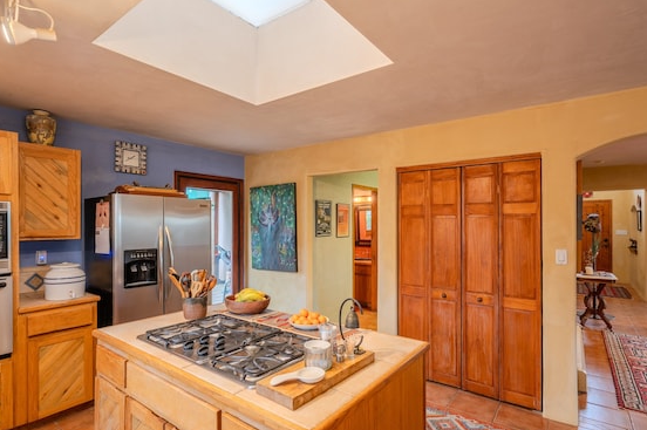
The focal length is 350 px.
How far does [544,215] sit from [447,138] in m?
1.02

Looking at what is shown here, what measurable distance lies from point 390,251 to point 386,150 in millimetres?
1019

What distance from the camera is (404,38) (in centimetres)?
181

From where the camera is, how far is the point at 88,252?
10.4 feet

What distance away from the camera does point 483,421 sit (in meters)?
2.63

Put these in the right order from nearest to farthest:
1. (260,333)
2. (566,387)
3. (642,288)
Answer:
(260,333)
(566,387)
(642,288)

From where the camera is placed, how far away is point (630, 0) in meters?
1.53

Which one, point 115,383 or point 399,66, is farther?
point 399,66

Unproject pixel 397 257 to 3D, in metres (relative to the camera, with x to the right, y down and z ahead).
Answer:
(0.74, 0.42, 3.47)

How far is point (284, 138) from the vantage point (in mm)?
3855

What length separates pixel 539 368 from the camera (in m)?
2.75

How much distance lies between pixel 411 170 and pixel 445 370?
189 centimetres

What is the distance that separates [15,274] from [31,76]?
136 centimetres

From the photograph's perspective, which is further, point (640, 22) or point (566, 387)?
point (566, 387)

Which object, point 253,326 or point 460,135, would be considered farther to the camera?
point 460,135

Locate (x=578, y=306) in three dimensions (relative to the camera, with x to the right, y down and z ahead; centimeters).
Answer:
(487, 176, 674)

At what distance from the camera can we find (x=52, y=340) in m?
2.56

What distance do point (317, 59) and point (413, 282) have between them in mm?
2178

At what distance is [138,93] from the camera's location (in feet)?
8.23

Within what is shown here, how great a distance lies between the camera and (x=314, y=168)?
4.14 m

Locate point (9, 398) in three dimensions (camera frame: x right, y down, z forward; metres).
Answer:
(-2.19, 1.29, 2.34)

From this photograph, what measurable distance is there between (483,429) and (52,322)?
10.9 feet

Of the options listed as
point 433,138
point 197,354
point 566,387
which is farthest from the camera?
point 433,138
